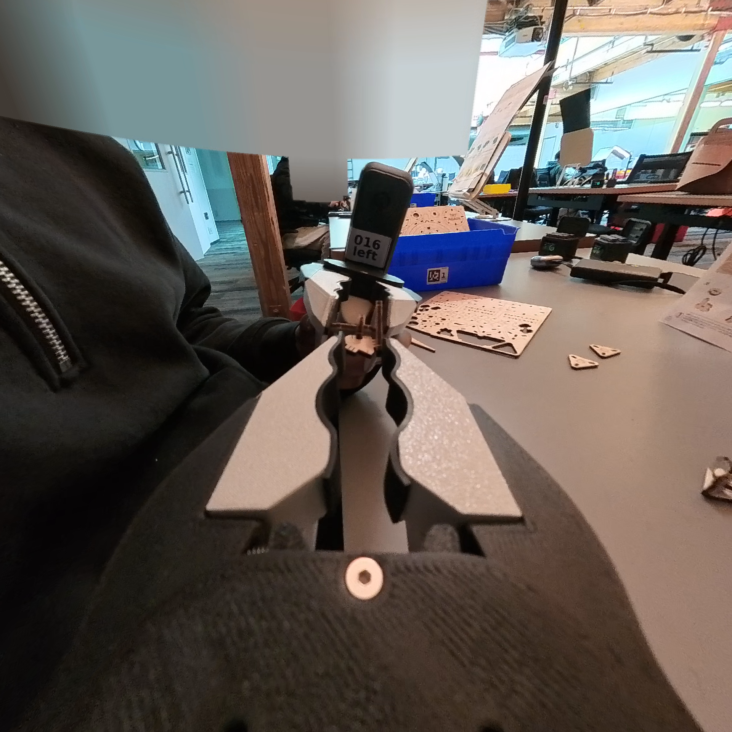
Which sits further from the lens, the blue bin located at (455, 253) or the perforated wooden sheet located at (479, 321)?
The blue bin
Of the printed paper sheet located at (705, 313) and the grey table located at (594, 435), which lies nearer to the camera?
The grey table
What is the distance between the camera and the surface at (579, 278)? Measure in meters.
0.597 m
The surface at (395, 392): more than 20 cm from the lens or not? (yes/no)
No
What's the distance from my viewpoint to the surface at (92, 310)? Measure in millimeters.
163 mm
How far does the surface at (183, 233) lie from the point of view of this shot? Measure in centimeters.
424.0 cm
